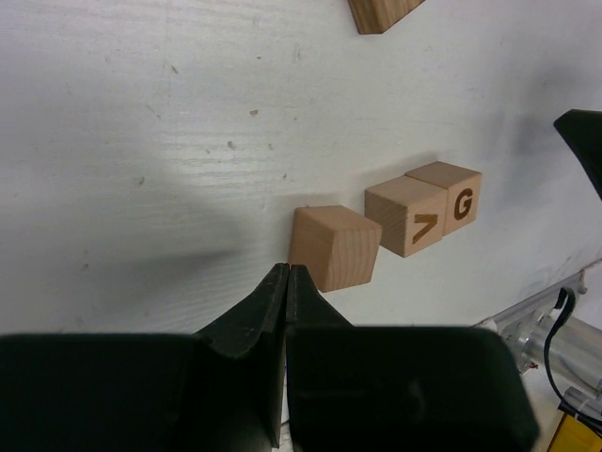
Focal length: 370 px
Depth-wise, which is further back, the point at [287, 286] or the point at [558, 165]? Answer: The point at [558, 165]
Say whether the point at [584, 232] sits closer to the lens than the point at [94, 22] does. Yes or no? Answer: No
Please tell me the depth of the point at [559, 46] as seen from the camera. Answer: 25.1 cm
